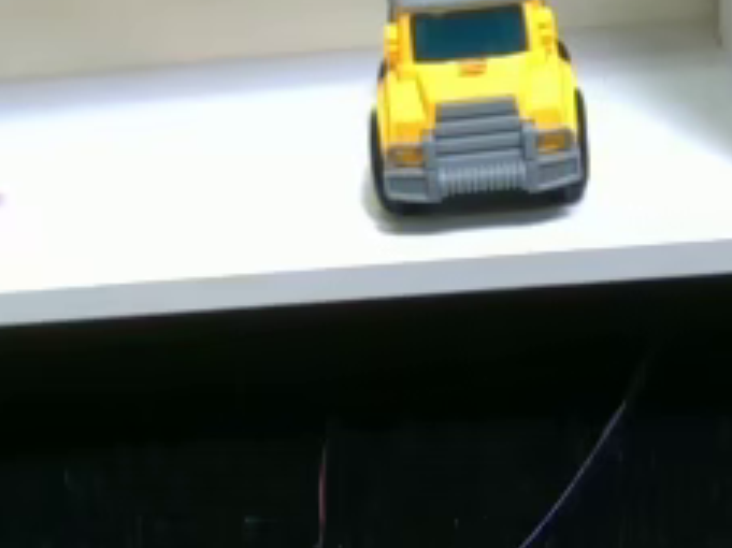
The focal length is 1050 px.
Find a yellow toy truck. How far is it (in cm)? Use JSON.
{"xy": [482, 101], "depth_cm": 26.5}
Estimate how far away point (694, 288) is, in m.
0.458
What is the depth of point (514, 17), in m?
0.271
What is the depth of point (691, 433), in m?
0.377
